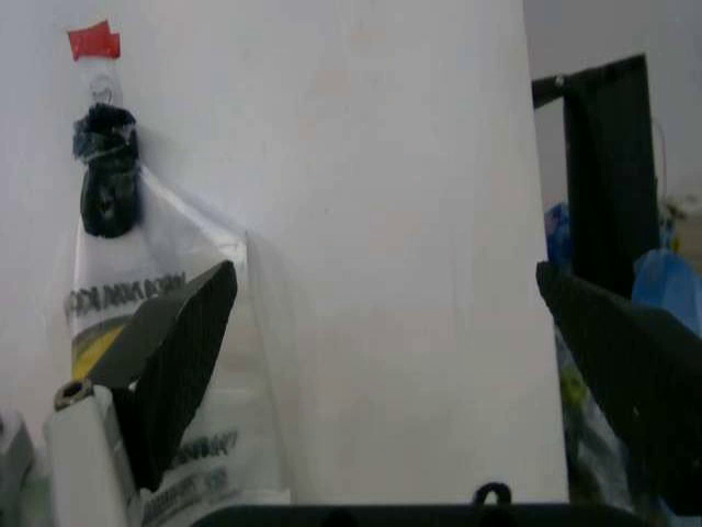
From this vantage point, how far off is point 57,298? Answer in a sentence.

The range from the camera to point 57,298 is 45.2 cm.

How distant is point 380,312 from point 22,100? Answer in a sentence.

The estimated distance from point 380,312 to point 22,100 is 47.8 cm.

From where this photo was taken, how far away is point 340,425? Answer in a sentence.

From where the picture was taken, point 340,425 is about 46.8 cm away.

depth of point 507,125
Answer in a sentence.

The picture puts point 507,125 at a depth of 42.7 cm.

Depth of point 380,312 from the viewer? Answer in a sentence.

The range from the camera to point 380,312 is 45.2 cm.

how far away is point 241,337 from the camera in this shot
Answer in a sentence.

In this image, the depth of point 241,337 is roughly 42.4 cm.

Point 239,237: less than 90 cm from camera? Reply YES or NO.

YES

